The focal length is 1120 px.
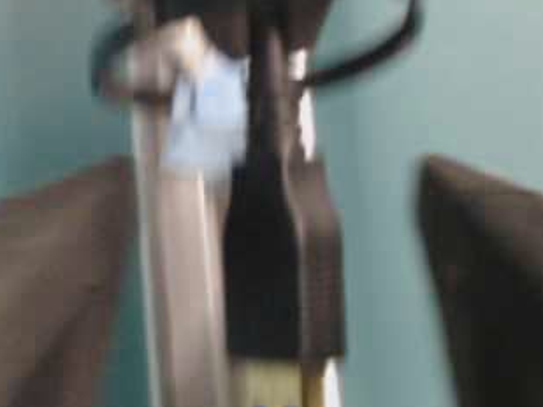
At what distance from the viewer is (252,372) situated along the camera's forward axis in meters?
0.149

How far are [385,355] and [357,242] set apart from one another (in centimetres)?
2.2

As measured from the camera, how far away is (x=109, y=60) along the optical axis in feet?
0.480

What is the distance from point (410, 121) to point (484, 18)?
0.026 meters

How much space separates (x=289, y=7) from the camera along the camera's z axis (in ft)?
0.468

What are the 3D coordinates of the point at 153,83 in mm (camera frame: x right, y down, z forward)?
(-19, -19, 176)

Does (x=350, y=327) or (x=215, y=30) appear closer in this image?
(x=215, y=30)

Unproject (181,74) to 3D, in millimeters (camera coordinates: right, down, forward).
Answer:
(-14, -20, 177)

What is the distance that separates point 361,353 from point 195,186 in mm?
50

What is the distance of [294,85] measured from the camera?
15.2cm

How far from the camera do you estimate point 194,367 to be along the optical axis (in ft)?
0.604

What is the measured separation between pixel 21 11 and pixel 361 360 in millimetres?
93

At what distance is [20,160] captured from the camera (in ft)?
0.688

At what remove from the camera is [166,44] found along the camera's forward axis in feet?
0.580

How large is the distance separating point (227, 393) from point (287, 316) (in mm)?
43

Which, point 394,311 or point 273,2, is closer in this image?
point 273,2

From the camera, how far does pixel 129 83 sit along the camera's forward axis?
173 mm

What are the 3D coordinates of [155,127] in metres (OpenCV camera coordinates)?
(-0.019, -0.013, 0.183)

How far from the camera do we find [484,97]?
21.8 centimetres

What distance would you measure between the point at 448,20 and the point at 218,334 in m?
0.080

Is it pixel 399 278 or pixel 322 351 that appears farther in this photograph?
pixel 399 278
